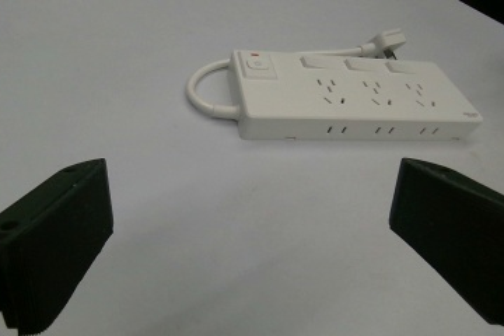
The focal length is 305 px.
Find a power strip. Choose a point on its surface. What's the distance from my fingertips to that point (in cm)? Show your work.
Where the fingertips would meet: pixel (257, 173), depth ≈ 11.2 cm
Power strip: pixel (346, 94), depth ≈ 25.1 cm
Ahead = object depth - fingertip depth = 25.1 - 11.2 = 13.9 cm
Right of the fingertips ≈ 8.5 cm
Down from the fingertips ≈ -6.3 cm
Total distance = sqrt(ahead^2 + right^2 + down^2) = sqrt(13.9^2 + 8.5^2 + (-6.3)^2) = 17.5 cm
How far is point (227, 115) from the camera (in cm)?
24.2
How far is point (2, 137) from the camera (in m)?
0.21
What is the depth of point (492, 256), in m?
0.07
